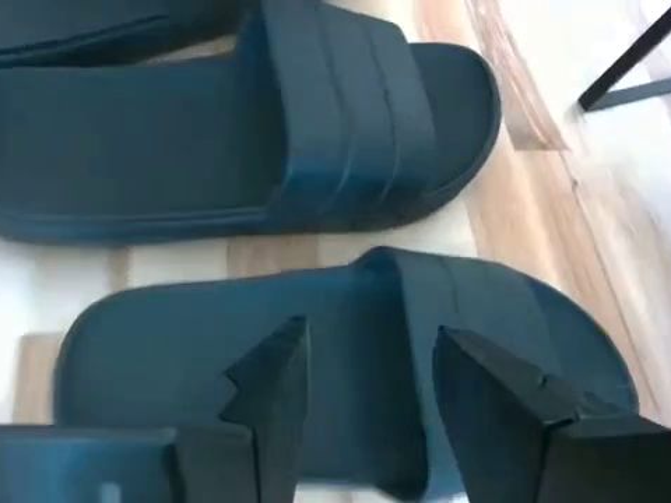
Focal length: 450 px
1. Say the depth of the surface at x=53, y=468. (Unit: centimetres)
3.5 cm
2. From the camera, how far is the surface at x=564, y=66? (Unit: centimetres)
33.2 cm
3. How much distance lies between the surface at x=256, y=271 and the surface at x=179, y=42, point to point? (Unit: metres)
0.141 m
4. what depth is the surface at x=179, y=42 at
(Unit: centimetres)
25.5 cm
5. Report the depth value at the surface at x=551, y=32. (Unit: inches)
13.6 in
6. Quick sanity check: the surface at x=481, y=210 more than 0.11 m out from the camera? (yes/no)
yes
